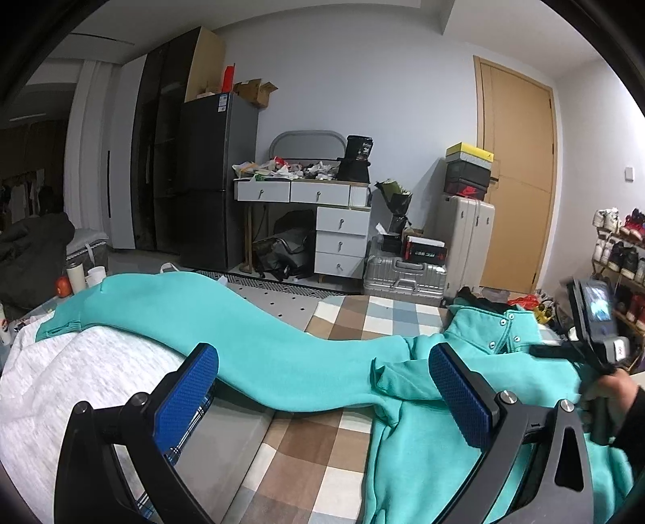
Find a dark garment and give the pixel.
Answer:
(32, 250)

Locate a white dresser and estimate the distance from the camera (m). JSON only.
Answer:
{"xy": [343, 234], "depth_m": 1.530}

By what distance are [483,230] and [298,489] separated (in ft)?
5.179

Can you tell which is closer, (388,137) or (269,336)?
(269,336)

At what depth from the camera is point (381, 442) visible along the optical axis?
23.8cm

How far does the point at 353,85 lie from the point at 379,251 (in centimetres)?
139.7

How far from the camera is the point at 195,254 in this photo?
1795 millimetres

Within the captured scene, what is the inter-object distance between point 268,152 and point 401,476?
216.1 cm

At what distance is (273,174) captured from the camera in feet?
4.953

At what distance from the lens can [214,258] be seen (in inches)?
69.44

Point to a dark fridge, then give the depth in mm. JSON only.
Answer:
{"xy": [214, 181], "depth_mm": 1538}

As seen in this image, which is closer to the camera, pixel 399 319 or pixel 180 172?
pixel 399 319

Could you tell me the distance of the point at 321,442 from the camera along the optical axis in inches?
9.58

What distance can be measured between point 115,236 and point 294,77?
233.1 centimetres

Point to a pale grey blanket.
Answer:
(81,375)

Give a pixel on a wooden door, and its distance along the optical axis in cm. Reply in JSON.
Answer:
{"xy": [520, 181], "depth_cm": 151.3}

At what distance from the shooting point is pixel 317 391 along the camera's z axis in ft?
0.874

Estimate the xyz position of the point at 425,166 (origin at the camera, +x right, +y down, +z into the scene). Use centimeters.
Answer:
(79.7, -86.0, 168.5)

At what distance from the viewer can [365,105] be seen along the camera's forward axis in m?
1.603

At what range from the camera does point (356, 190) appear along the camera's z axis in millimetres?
1456

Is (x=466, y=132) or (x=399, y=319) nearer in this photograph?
(x=399, y=319)

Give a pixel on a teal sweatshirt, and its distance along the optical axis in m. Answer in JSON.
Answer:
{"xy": [435, 452], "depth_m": 0.220}

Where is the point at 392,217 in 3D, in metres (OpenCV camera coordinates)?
(0.509, -0.433, 1.736)
